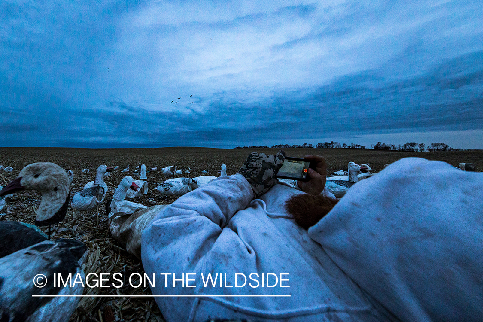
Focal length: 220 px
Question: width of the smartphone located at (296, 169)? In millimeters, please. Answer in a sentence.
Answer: The estimated width of the smartphone located at (296, 169) is 79 millimeters.

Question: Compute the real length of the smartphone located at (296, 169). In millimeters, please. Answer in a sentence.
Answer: The real-world length of the smartphone located at (296, 169) comes to approximately 135 millimeters.

